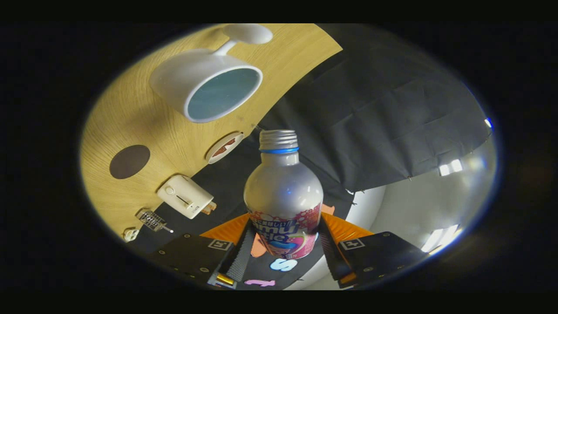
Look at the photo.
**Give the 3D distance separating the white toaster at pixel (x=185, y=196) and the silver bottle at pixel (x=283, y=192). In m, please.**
0.452

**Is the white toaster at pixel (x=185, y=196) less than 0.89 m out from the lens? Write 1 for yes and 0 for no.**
1

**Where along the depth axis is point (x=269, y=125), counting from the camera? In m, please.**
0.972

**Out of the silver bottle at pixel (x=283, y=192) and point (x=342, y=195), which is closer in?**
silver bottle at pixel (x=283, y=192)

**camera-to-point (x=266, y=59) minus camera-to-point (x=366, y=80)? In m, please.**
-0.245

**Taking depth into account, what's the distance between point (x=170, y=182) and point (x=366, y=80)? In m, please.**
0.960

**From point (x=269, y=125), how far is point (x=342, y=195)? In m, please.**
0.925

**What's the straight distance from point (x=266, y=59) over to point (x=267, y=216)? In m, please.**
0.346

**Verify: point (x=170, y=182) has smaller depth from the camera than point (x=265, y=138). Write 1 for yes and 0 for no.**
0

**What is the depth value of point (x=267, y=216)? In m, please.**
0.097

